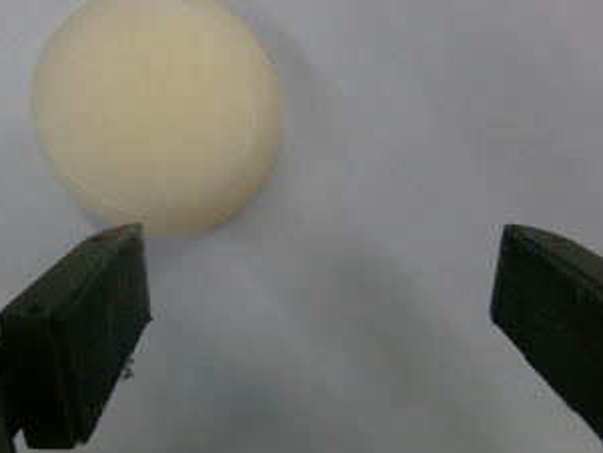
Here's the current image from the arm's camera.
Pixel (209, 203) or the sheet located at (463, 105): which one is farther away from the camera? sheet located at (463, 105)
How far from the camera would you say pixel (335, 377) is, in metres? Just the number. 0.138
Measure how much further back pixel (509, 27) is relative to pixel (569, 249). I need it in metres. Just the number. 0.070
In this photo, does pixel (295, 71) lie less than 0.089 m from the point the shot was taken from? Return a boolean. False
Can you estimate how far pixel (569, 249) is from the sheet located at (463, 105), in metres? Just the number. 0.081
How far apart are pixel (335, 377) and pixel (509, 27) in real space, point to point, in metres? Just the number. 0.130
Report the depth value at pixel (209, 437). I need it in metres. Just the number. 0.135
